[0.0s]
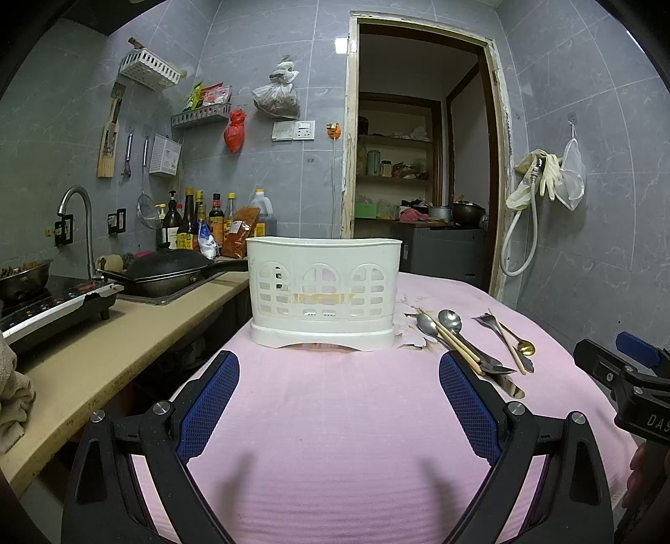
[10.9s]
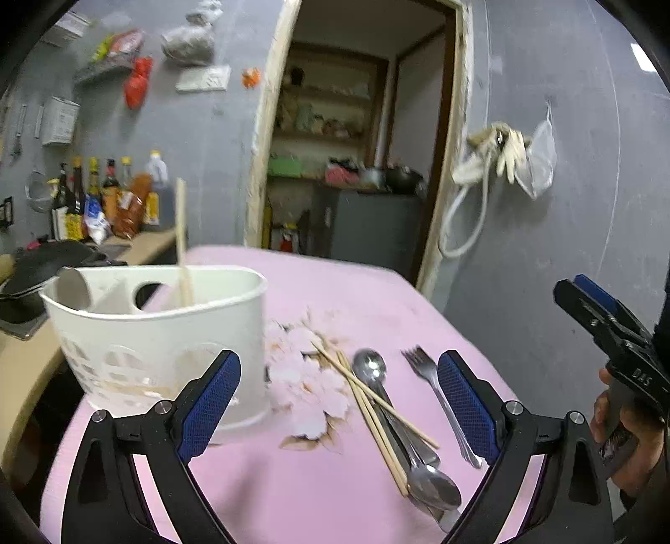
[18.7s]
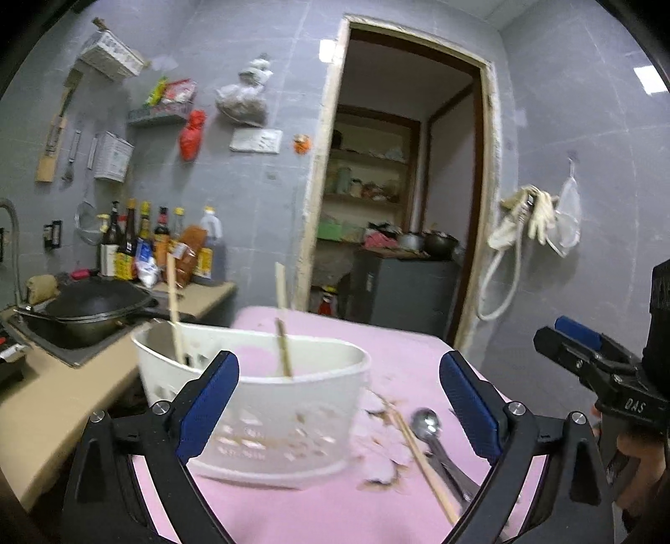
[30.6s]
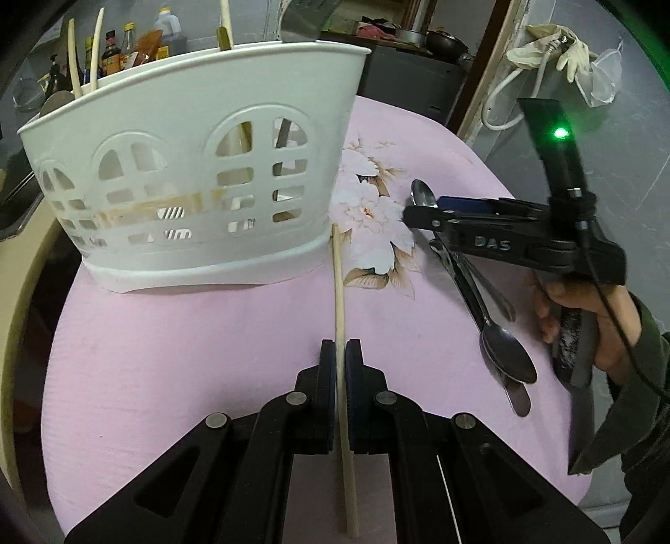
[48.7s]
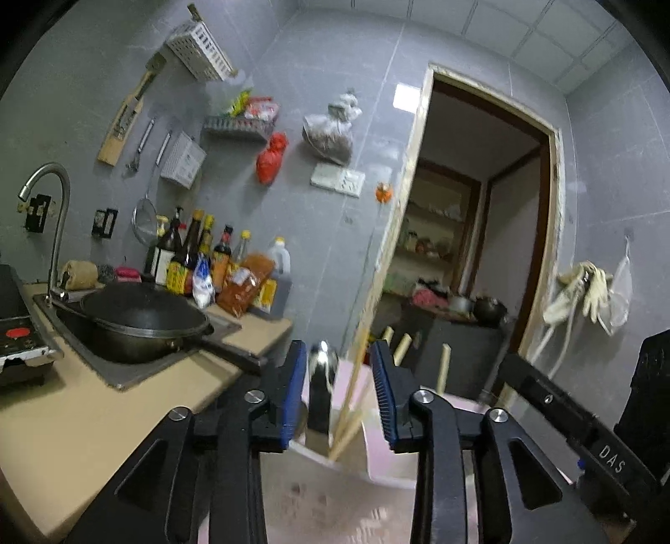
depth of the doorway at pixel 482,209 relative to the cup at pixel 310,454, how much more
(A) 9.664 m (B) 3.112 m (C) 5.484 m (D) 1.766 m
D
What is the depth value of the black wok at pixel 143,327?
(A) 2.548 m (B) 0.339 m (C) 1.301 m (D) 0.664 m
B
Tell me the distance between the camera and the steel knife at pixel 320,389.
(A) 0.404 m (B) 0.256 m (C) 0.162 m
C
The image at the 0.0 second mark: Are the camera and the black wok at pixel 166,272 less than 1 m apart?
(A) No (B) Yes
B
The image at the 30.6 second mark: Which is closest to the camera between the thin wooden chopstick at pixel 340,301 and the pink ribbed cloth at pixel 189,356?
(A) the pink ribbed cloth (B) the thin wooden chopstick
A
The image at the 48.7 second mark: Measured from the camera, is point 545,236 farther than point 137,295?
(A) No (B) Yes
B
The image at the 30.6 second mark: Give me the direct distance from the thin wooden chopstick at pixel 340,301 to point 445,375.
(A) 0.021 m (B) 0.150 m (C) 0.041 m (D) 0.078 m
D
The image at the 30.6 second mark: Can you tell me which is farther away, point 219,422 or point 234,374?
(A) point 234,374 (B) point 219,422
A
